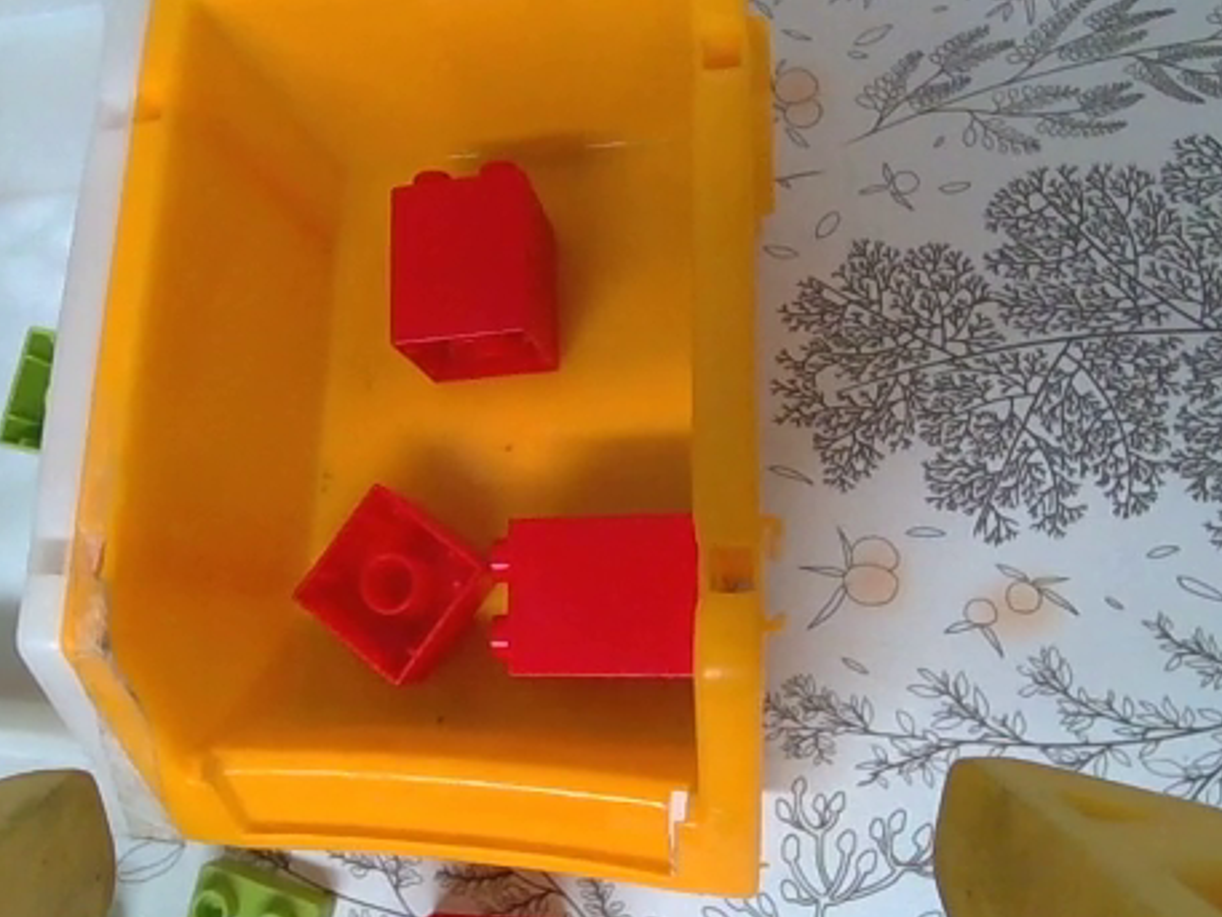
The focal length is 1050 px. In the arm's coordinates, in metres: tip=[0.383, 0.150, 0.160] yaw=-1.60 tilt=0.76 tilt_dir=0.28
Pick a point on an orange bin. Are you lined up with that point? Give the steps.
Orange bin: pixel (731, 308)
Spot straight below the gripper: (676, 763)
Gap right in the picture ≈ 0.017 m
Gap up in the picture ≈ 0.071 m
Picture right, in the arm's axes = (cos(yaw), sin(yaw)) = (cos(-1.60), sin(-1.60)) = (-0.029, -1.000)
Picture up, in the arm's axes = (-sin(yaw), cos(yaw)) = (1.000, -0.029)
Move = gap right × picture right + gap up × picture up = 0.017 × (-0.029, -1.000) + 0.071 × (1.000, -0.029) = (0.071, -0.019) m
Target = tip + move = (0.383, 0.150) + (0.071, -0.019) = (0.454, 0.131) m
Distance to move = √(0.071² + (-0.019)²) = 0.073 m
Lined up (within 0.02 m)? 0.073 ≥ 0.02, so no
